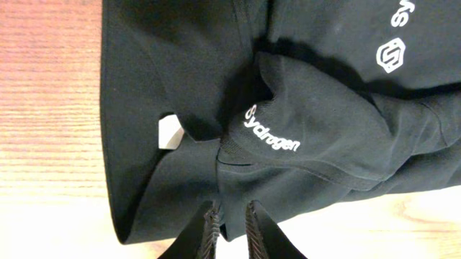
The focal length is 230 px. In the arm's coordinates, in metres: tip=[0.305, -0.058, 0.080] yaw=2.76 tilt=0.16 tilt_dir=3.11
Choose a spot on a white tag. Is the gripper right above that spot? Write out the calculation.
White tag: pixel (170, 129)
Going straight down, the gripper lands at: (214, 132)
Gap right in the picture ≈ -0.032 m
Gap up in the picture ≈ 0.001 m
Picture right, in the arm's axes = (cos(yaw), sin(yaw)) = (cos(2.76), sin(2.76)) = (-0.928, 0.372)
Picture up, in the arm's axes = (-sin(yaw), cos(yaw)) = (-0.372, -0.928)
Move = gap right × picture right + gap up × picture up = -0.032 × (-0.928, 0.372) + 0.001 × (-0.372, -0.928) = (0.029, -0.013) m
New position = tip + move = (0.305, -0.058) + (0.029, -0.013) = (0.334, -0.071) m
Distance to move = √(0.029² + (-0.013)²) = 0.032 m
Lined up (within 0.02 m)? 0.032 ≥ 0.02, so no
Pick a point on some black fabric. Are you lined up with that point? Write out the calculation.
Black fabric: pixel (207, 58)
Going straight down, the gripper lands at: (214, 132)
Gap right in the picture ≈ -0.003 m
Gap up in the picture ≈ 0.051 m
Picture right, in the arm's axes = (cos(yaw), sin(yaw)) = (cos(2.76), sin(2.76)) = (-0.928, 0.372)
Picture up, in the arm's axes = (-sin(yaw), cos(yaw)) = (-0.372, -0.928)
Move = gap right × picture right + gap up × picture up = -0.003 × (-0.928, 0.372) + 0.051 × (-0.372, -0.928) = (-0.016, -0.048) m
New position = tip + move = (0.305, -0.058) + (-0.016, -0.048) = (0.289, -0.106) m
Distance to move = √((-0.016)² + (-0.048)²) = 0.051 m
Lined up (within 0.02 m)? 0.051 ≥ 0.02, so no
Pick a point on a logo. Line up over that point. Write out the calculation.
Logo: pixel (390, 54)
Going straight down, the gripper lands at: (214, 132)
Gap right in the picture ≈ 0.130 m
Gap up in the picture ≈ 0.054 m
Picture right, in the arm's axes = (cos(yaw), sin(yaw)) = (cos(2.76), sin(2.76)) = (-0.928, 0.372)
Picture up, in the arm's axes = (-sin(yaw), cos(yaw)) = (-0.372, -0.928)
Move = gap right × picture right + gap up × picture up = 0.130 × (-0.928, 0.372) + 0.054 × (-0.372, -0.928) = (-0.141, -0.002) m
New position = tip + move = (0.305, -0.058) + (-0.141, -0.002) = (0.164, -0.060) m
Distance to move = √((-0.141)² + (-0.002)²) = 0.141 m
Lined up before the move (within 0.02 m)? 0.141 ≥ 0.02, so no
